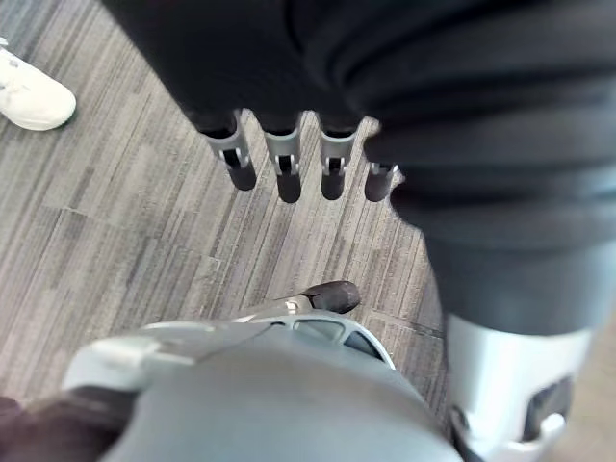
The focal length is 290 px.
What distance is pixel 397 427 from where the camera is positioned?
7.7cm

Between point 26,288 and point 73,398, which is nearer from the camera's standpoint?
point 73,398

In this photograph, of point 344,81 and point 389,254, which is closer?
point 344,81

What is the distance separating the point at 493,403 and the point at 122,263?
0.62 metres

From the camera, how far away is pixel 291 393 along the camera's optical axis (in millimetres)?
79

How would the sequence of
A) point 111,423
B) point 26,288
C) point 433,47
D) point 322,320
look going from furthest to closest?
point 26,288 > point 322,320 > point 111,423 > point 433,47

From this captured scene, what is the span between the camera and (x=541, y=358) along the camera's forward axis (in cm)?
5.6

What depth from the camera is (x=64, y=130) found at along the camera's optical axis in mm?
554

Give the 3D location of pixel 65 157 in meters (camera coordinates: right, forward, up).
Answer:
(-0.468, 0.545, 0.156)

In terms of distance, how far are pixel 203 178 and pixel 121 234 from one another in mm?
180

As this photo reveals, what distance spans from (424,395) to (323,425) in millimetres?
581

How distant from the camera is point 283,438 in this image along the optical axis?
0.214 feet

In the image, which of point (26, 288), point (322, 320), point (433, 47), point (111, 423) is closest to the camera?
point (433, 47)

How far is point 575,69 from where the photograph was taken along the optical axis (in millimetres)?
40

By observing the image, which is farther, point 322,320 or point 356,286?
point 356,286

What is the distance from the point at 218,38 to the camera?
0.203ft

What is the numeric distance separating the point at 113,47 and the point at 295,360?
762 mm

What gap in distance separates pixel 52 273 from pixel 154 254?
0.577ft

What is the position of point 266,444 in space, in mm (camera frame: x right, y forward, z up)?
(-11, 63, -44)

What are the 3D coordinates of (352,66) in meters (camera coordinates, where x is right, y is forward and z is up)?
(0.007, 0.055, 0.033)

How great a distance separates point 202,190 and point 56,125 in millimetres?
302

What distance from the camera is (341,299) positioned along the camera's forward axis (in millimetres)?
547

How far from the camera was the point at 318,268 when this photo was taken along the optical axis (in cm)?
56.4
